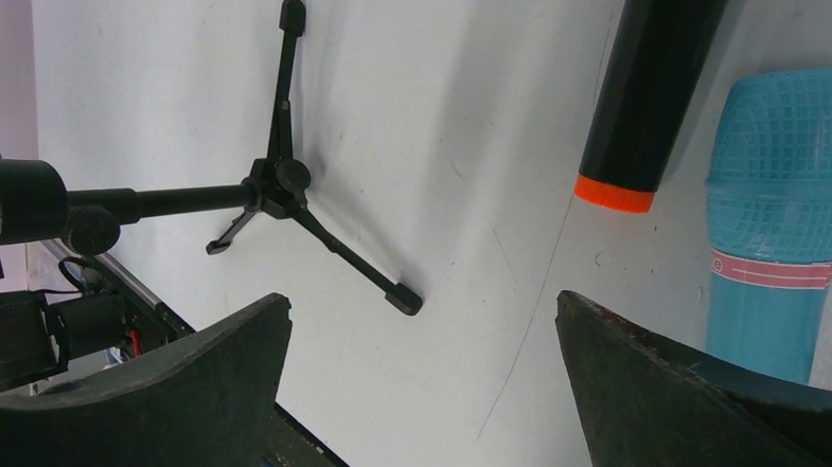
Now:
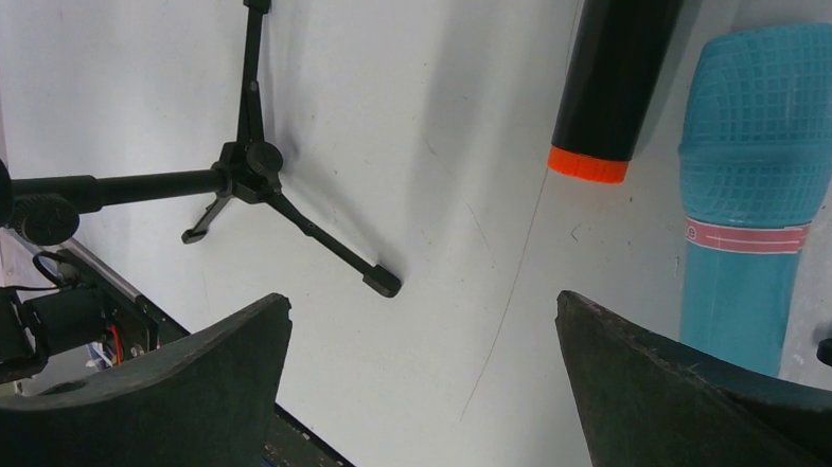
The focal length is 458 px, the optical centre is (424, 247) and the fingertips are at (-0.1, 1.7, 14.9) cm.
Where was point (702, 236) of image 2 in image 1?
[728, 268]
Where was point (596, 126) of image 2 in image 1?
[624, 158]
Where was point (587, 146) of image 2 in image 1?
[615, 177]
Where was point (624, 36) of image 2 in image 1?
[655, 73]
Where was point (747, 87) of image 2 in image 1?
[777, 126]
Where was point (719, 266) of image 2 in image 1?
[744, 298]
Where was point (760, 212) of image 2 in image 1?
[787, 248]
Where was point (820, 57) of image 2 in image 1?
out of view
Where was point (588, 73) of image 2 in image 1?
[618, 107]
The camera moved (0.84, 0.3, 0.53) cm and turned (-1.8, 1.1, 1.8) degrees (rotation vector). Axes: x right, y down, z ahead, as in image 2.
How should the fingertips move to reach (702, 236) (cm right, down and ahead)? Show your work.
Same point in image 1: (728, 268)
Lens distortion: small
With the camera's turn undone = (728, 268) rotated by (1.8, -1.1, -1.8) degrees = (716, 244)
Shift in x = 716 - 702 = 14 px
Pixels from centre = 716 - 424 = 292 px
Depth = (focal length * move right - pixels from centre * move ahead) / shift = (458 * 0.84 - 292 * 0.53) / 14 = (384.72 - 154.76) / 14 = 229.96 / 14 = 16.4 cm
Right of the camera = (x - centre x) * depth / focal length = (702 - 424) * 16.4 / 458 = 10.0 cm
Down from the camera = (y - centre y) * depth / focal length = (236 - 247) * 16.4 / 458 = -0.4 cm
Offset = (right, down, depth) - fingertips = (10.0, -0.4, 16.4) - (-0.1, 1.7, 14.9) = (10.1, -2.1, 1.5) cm
Between the fingers? no
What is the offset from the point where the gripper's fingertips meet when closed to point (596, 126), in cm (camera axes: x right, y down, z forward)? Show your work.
Same point in image 1: (624, 158)
Lens distortion: small
With the camera's turn undone = (624, 158) rotated by (1.8, -1.1, -1.8) degrees = (612, 138)
Shift in x = 612 - 596 = 16 px
Pixels from centre = 612 - 424 = 188 px
Depth = (focal length * move right - pixels from centre * move ahead) / shift = (458 * 0.84 - 188 * 0.53) / 16 = (384.72 - 99.64) / 16 = 285.08 / 16 = 17.8 cm
Right of the camera = (x - centre x) * depth / focal length = (596 - 424) * 17.8 / 458 = 6.7 cm
Down from the camera = (y - centre y) * depth / focal length = (126 - 247) * 17.8 / 458 = -4.7 cm
Offset = (right, down, depth) - fingertips = (6.7, -4.7, 17.8) - (-0.1, 1.7, 14.9) = (6.8, -6.4, 2.9) cm
Between the fingers? no
